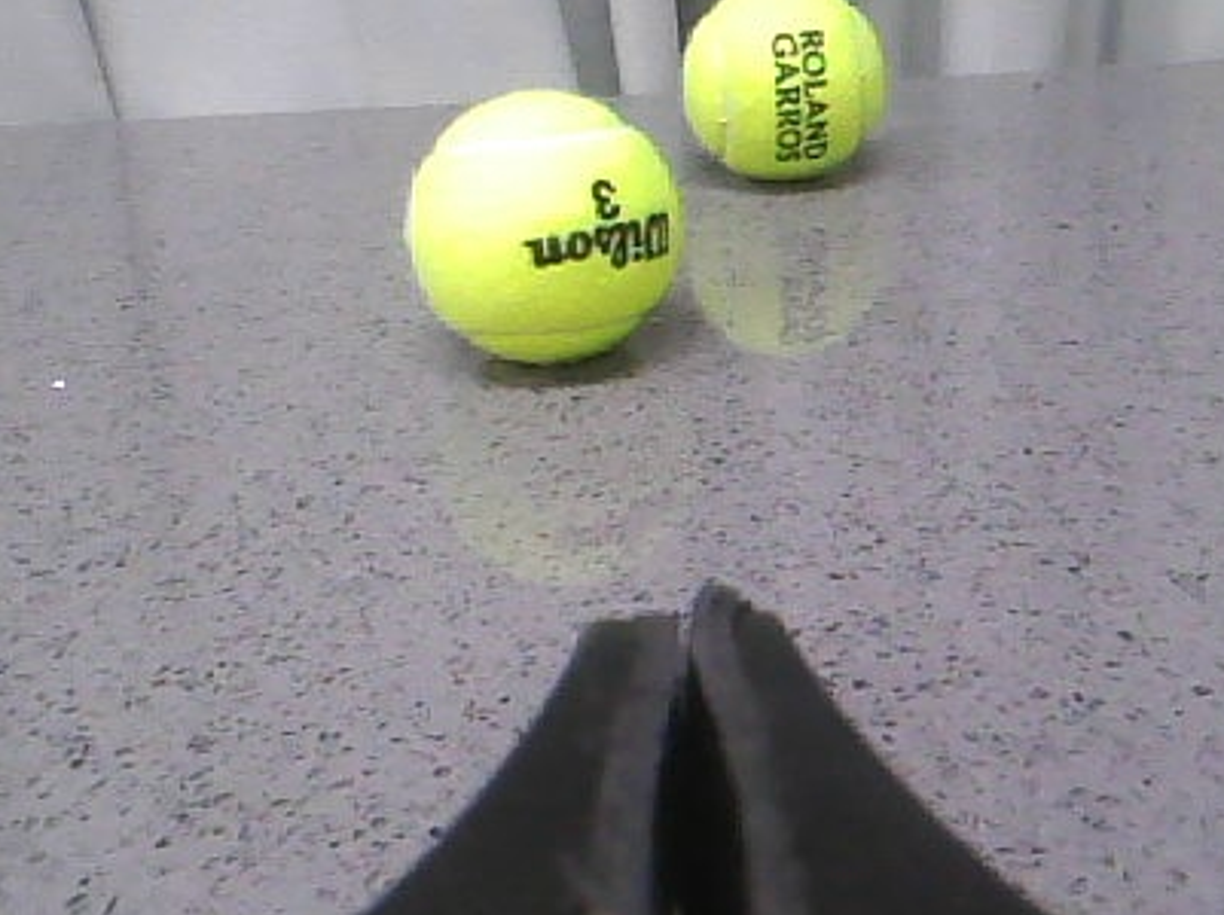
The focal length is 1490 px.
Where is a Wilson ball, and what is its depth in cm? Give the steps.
Location: (547, 221)
Opposite edges: (407, 227), (682, 227)
Apparent span = 682 - 407 = 275 px
True span ≈ 6.7 cm
Distance = focal length · true span / apparent span = 1490 · 6.7 / 275 = 36.3 cm
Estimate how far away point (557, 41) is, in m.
0.642
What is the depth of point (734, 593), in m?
0.278
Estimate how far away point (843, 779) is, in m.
0.089
